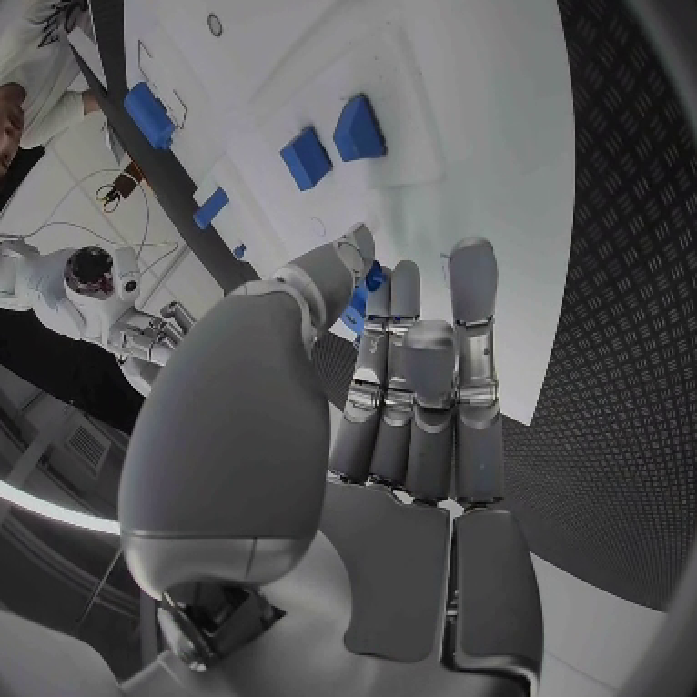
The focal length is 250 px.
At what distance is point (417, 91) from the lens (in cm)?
6.9

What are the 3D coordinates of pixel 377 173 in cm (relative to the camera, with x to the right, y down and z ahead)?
(1.5, -6.4, 10.3)

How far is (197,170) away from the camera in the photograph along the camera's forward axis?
234mm

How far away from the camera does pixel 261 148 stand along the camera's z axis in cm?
14.5

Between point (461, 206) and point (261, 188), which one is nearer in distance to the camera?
point (461, 206)

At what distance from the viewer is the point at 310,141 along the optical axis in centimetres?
10.3

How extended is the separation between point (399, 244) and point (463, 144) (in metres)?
0.064

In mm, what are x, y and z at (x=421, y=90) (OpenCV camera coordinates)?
(28, -74, 69)

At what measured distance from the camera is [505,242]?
94 millimetres

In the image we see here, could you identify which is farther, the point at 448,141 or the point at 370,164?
the point at 370,164

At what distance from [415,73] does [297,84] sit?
62 mm

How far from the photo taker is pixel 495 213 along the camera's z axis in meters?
0.088

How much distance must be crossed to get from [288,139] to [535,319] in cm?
15.6

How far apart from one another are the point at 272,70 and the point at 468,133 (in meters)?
0.099

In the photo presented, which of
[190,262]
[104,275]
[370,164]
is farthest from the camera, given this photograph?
[190,262]

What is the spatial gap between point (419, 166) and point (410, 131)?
0.040ft

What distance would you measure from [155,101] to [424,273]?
290 mm

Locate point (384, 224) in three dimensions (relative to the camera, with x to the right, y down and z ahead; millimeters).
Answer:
(22, -56, 134)

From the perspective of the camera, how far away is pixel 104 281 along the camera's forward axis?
212mm

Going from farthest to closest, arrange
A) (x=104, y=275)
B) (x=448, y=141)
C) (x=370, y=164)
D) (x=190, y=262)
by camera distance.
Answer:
(x=190, y=262) → (x=104, y=275) → (x=370, y=164) → (x=448, y=141)

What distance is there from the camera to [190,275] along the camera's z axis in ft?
4.718

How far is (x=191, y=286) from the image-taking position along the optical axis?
147.3cm
